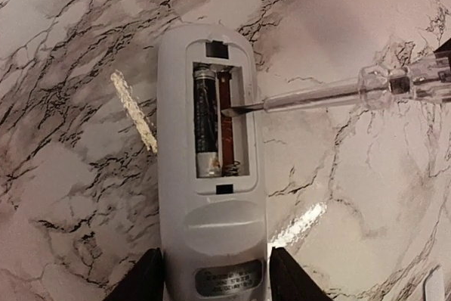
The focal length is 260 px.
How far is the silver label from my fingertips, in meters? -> 0.010 metres
